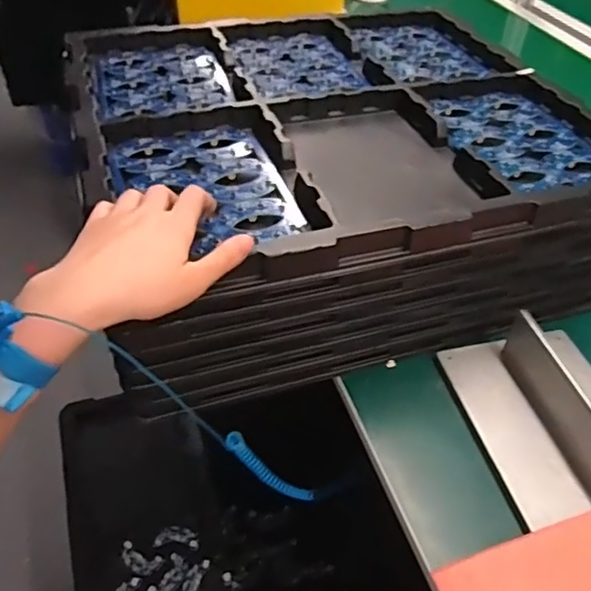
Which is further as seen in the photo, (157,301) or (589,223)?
(589,223)

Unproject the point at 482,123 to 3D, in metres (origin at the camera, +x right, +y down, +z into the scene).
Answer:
(0.204, -0.186, 0.621)

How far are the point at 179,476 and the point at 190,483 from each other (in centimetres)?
2.1

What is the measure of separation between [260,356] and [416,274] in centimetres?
15.2

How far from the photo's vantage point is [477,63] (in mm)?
755

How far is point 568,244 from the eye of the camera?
521 mm

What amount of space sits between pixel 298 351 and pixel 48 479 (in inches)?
35.99

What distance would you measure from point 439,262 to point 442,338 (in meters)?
0.103

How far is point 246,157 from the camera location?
569mm

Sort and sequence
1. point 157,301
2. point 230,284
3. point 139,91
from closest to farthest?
point 157,301 → point 230,284 → point 139,91

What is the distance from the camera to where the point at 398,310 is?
505mm

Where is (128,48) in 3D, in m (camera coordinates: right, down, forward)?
(-0.209, -0.310, 0.759)

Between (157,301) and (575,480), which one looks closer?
(157,301)

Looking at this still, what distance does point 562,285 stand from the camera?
1.844 feet

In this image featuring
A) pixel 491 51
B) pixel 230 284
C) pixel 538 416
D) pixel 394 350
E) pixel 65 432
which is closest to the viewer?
pixel 230 284

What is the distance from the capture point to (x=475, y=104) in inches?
26.00

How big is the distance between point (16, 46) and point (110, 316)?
157.1 cm

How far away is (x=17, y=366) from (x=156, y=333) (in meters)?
0.112

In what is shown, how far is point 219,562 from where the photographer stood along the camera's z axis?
76.5cm

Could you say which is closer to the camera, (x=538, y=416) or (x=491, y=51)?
(x=538, y=416)

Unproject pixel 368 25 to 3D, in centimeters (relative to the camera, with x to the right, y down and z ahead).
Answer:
(10.6, -38.3, 83.7)

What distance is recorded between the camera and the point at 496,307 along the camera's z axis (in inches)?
21.60

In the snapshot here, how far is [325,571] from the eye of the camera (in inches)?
29.55
